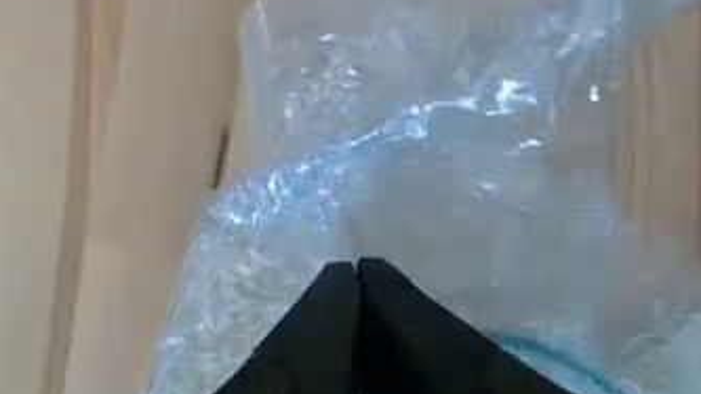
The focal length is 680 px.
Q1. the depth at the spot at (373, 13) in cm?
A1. 22.8

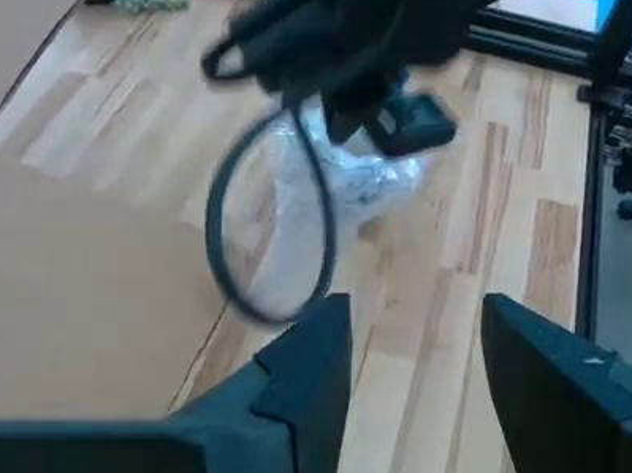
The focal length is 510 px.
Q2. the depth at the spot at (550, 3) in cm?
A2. 72.2

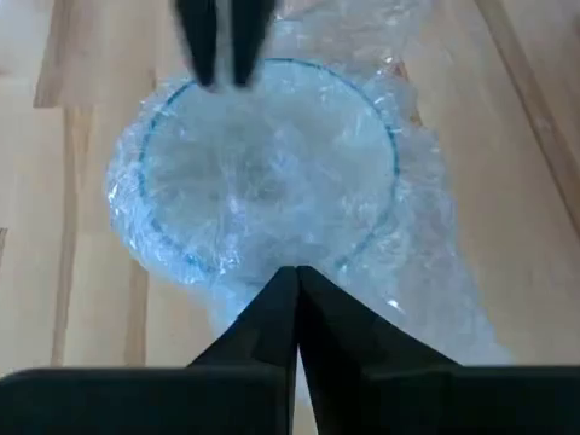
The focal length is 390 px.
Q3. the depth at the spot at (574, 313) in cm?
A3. 22.0

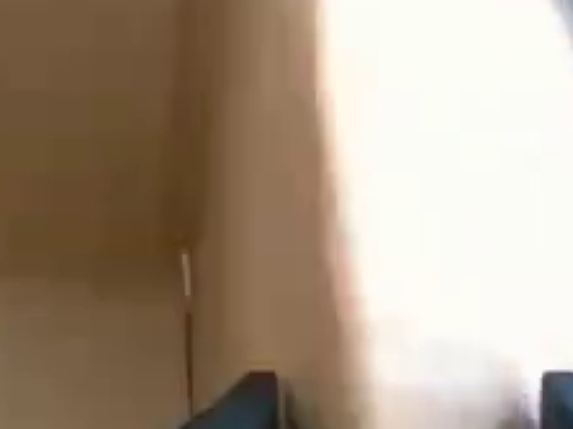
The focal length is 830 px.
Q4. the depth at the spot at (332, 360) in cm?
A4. 10.4

